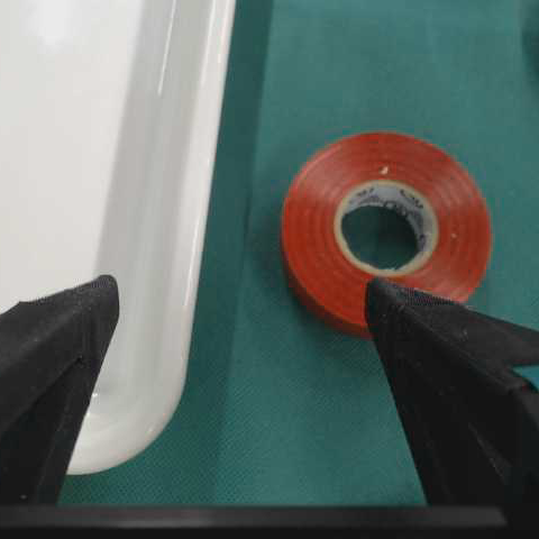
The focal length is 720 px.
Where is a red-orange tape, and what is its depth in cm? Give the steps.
Location: (395, 171)
Edges: (285, 264), (479, 191)
Size in the image = sqrt((479 - 285)^2 + (264 - 191)^2) = 207 px
Real size ≈ 7.5 cm
Depth = focal length * real size / size in the image = 720 * 7.5 / 207 = 26.1 cm
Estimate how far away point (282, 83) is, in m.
0.287
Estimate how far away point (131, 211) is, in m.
0.269
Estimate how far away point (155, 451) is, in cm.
24.3
